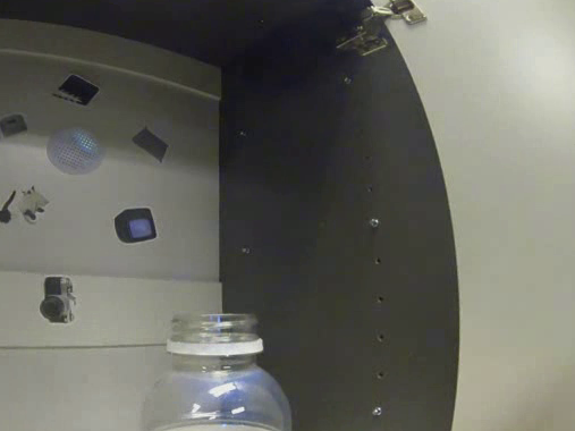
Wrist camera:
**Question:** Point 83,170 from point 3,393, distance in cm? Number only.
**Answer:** 25.3

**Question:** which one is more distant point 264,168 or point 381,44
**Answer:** point 264,168

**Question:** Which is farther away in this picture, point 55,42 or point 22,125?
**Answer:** point 55,42

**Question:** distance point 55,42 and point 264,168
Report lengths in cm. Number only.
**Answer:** 32.9

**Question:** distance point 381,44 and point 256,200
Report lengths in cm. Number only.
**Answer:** 22.3

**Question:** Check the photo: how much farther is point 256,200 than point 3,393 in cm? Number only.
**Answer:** 18.6

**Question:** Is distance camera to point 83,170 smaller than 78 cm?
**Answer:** yes

